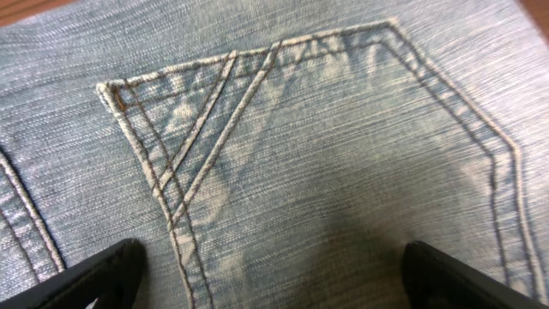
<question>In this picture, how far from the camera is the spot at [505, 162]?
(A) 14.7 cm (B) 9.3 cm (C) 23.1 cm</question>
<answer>B</answer>
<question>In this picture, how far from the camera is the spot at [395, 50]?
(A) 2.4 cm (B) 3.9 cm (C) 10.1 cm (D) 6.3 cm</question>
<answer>C</answer>
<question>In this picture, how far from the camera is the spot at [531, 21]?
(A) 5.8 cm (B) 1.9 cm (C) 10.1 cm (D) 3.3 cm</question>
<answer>C</answer>
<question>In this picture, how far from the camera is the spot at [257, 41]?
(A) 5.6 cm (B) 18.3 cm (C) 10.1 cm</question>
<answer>C</answer>
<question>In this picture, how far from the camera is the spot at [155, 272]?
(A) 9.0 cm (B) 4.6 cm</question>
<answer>A</answer>
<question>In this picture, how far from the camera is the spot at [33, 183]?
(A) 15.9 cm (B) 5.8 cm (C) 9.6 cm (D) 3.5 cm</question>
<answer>C</answer>
